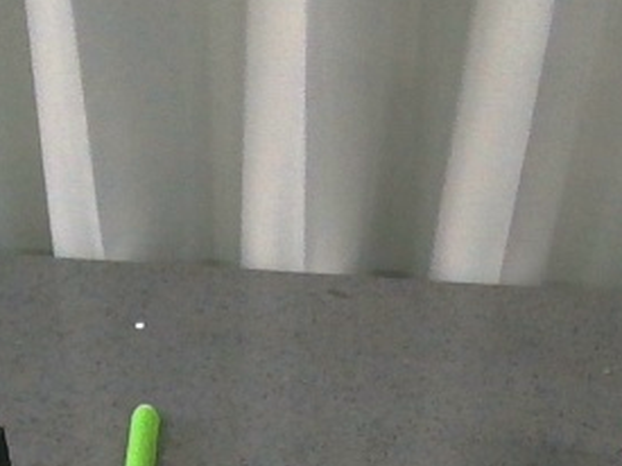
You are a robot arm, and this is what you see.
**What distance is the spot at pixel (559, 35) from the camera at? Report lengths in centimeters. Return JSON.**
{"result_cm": 58.8}

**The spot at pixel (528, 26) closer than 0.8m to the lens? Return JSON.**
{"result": true}

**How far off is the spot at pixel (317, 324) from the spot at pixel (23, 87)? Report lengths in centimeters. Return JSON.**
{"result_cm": 27.3}

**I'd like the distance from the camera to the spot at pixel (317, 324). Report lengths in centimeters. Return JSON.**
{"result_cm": 62.3}

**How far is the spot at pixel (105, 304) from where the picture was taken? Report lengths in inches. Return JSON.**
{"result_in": 24.7}

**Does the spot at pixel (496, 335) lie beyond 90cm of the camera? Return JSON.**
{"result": false}

